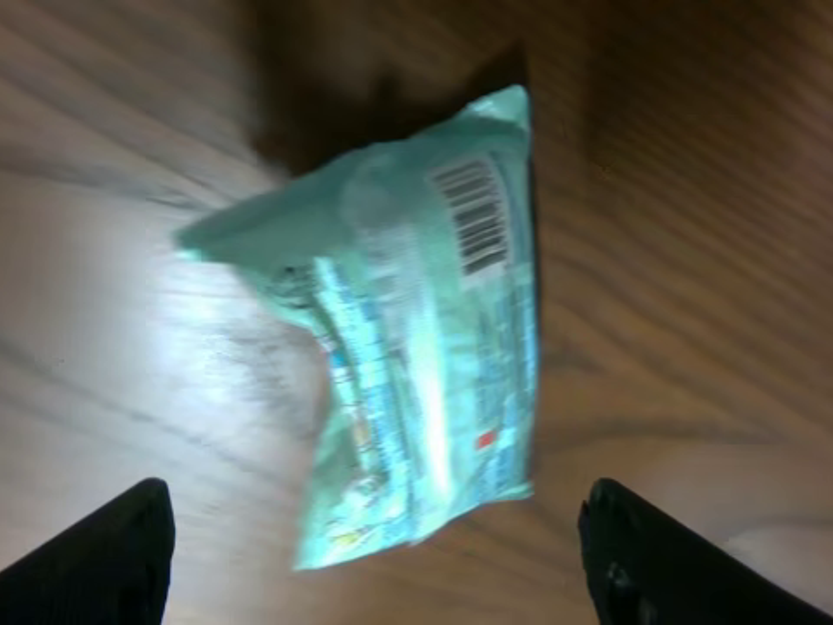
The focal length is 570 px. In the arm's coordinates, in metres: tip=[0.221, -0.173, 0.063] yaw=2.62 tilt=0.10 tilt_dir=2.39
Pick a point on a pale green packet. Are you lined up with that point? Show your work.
Pale green packet: pixel (410, 375)
Where the gripper would land: (356, 426)
Gap right in the image ≈ 0.010 m
Gap up in the image ≈ 0.010 m
Image right, in the arm's axes = (cos(yaw), sin(yaw)) = (cos(2.62), sin(2.62)) = (-0.867, 0.498)
Image up, in the arm's axes = (-sin(yaw), cos(yaw)) = (-0.498, -0.867)
Move = gap right · image right + gap up · image up = 0.010 · (-0.867, 0.498) + 0.010 · (-0.498, -0.867) = (-0.014, -0.004) m
New position = tip + move = (0.221, -0.173) + (-0.014, -0.004) = (0.207, -0.177) m
Distance to move = √((-0.014)² + (-0.004)²) = 0.015 m
Lined up (within 0.02 m)? 0.015 < 0.02, so yes
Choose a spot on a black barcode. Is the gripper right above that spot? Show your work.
Black barcode: pixel (481, 216)
Where the gripper would land: (356, 426)
Gap right in the image ≈ 0.025 m
Gap up in the image ≈ 0.040 m
Image right, in the arm's axes = (cos(yaw), sin(yaw)) = (cos(2.62), sin(2.62)) = (-0.867, 0.498)
Image up, in the arm's axes = (-sin(yaw), cos(yaw)) = (-0.498, -0.867)
Move = gap right · image right + gap up · image up = 0.025 · (-0.867, 0.498) + 0.040 · (-0.498, -0.867) = (-0.042, -0.022) m
New position = tip + move = (0.221, -0.173) + (-0.042, -0.022) = (0.179, -0.195) m
Distance to move = √((-0.042)² + (-0.022)²) = 0.047 m
Lined up (within 0.02 m)? 0.047 ≥ 0.02, so no
